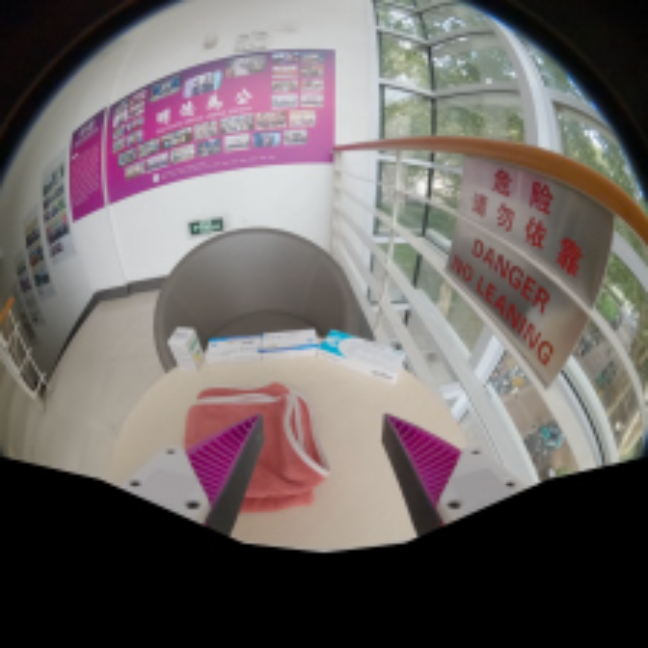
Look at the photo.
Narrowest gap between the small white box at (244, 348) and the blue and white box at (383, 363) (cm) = 11
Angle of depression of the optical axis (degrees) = 37
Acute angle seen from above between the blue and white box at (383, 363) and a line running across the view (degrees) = 26
